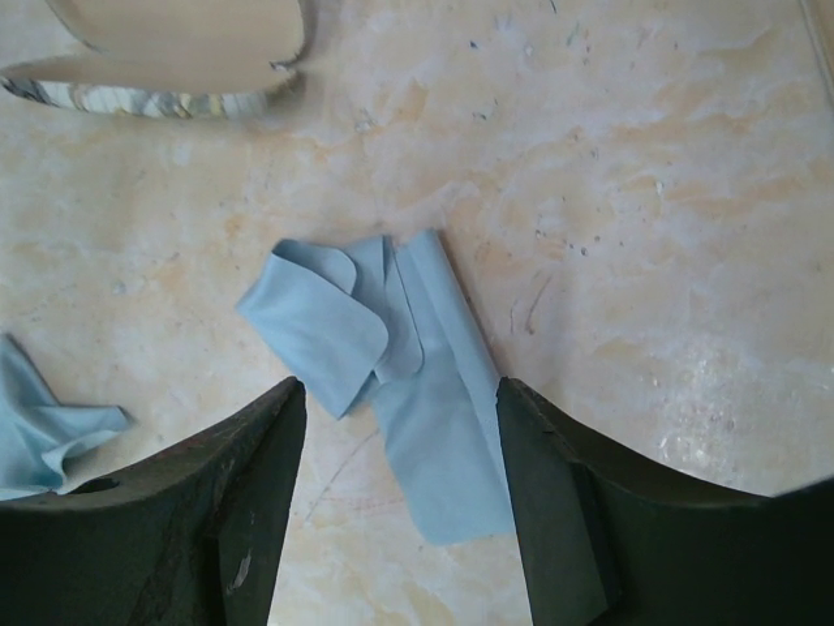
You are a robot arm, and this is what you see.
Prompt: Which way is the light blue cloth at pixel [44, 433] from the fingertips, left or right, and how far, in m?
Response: About 0.21 m to the left, I think.

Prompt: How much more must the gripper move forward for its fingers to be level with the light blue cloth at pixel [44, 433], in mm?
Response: Estimated 54 mm.

